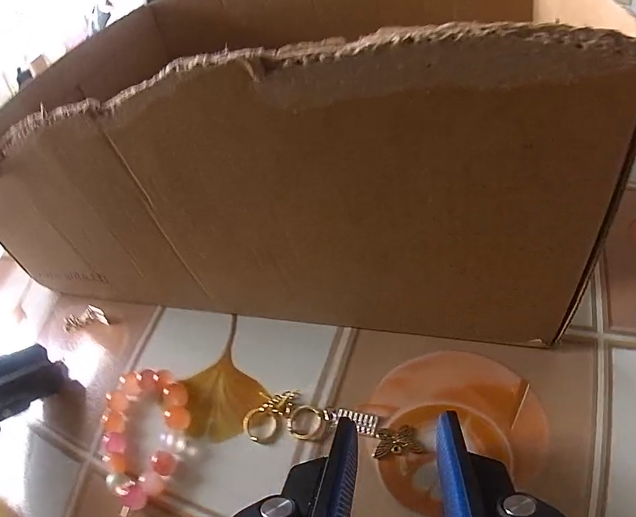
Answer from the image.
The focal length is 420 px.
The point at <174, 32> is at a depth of 30.4 cm.
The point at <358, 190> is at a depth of 10.3 cm.
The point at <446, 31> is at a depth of 6.6 cm.
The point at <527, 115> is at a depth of 7.2 cm.
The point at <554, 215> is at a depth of 8.8 cm.
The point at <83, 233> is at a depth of 15.9 cm.
